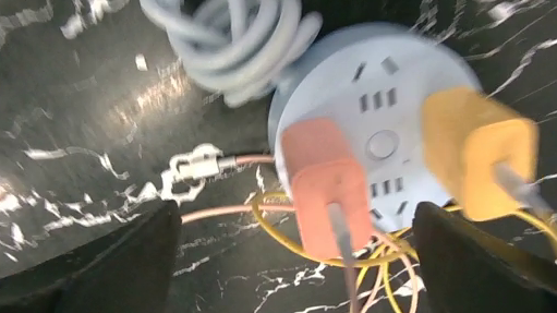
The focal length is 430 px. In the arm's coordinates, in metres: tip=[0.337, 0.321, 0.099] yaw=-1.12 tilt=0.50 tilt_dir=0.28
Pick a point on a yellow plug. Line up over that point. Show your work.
Yellow plug: at (473, 132)
Spot straight below the gripper: (295, 200)
Gap right in the picture ≈ 0.065 m
Gap up in the picture ≈ 0.023 m
Picture right, in the arm's axes = (cos(yaw), sin(yaw)) = (cos(-1.12), sin(-1.12)) = (0.436, -0.900)
Picture up, in the arm's axes = (-sin(yaw), cos(yaw)) = (0.900, 0.436)
Move = gap right × picture right + gap up × picture up = 0.065 × (0.436, -0.900) + 0.023 × (0.900, 0.436) = (0.049, -0.048) m
New position = tip + move = (0.337, 0.321) + (0.049, -0.048) = (0.386, 0.273) m
Length of the move = √(0.049² + (-0.048)²) = 0.069 m
Lined up to begin with (within 0.02 m)? 0.069 ≥ 0.02, so no
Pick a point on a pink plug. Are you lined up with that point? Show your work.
Pink plug: at (325, 172)
Spot straight below the gripper: (295, 200)
Gap right in the picture ≈ 0.011 m
Gap up in the picture ≈ 0.010 m
Picture right, in the arm's axes = (cos(yaw), sin(yaw)) = (cos(-1.12), sin(-1.12)) = (0.436, -0.900)
Picture up, in the arm's axes = (-sin(yaw), cos(yaw)) = (0.900, 0.436)
Move = gap right × picture right + gap up × picture up = 0.011 × (0.436, -0.900) + 0.010 × (0.900, 0.436) = (0.014, -0.006) m
New position = tip + move = (0.337, 0.321) + (0.014, -0.006) = (0.351, 0.315) m
Length of the move = √(0.014² + (-0.006)²) = 0.015 m
Lined up (within 0.02 m)? 0.015 < 0.02, so yes
